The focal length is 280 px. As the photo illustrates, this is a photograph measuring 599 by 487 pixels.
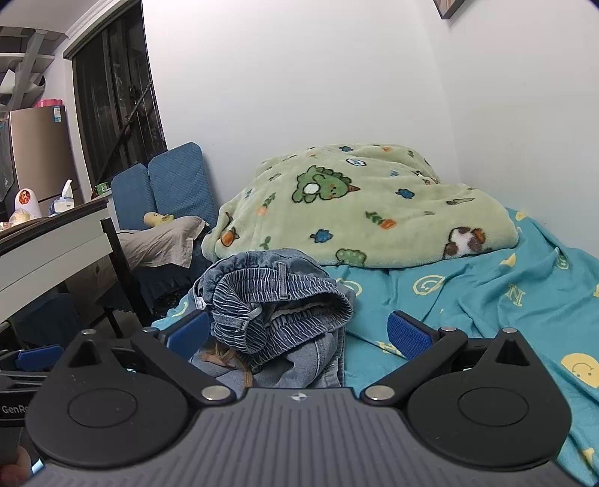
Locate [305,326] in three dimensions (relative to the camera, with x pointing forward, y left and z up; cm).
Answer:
(35.5, -0.6, -10.8)

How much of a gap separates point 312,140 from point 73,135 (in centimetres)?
181.2

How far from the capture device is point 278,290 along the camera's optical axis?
0.348 metres

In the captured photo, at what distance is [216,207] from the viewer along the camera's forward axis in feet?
4.581

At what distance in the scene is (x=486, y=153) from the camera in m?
0.839

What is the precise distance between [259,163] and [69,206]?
0.883m

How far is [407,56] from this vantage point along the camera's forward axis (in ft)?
3.319

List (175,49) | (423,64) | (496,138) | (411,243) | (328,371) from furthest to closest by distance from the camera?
(175,49)
(423,64)
(496,138)
(411,243)
(328,371)

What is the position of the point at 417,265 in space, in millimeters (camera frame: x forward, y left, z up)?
(569, -253, -47)

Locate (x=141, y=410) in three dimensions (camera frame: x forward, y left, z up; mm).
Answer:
(44, 34, -35)

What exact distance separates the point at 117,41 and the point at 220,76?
1066 millimetres

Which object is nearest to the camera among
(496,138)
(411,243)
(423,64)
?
(411,243)

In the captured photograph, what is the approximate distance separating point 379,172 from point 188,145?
970 mm

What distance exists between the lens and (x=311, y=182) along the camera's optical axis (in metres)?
0.820

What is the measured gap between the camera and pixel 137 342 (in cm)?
7.4

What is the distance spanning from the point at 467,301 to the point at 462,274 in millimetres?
115

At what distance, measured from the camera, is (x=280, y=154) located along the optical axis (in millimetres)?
1278

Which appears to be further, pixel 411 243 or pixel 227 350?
pixel 411 243

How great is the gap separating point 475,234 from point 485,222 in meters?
0.045

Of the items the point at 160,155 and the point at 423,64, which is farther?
the point at 160,155

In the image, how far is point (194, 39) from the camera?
3.677ft

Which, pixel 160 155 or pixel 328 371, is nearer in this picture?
pixel 328 371

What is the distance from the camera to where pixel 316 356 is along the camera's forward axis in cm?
32.0
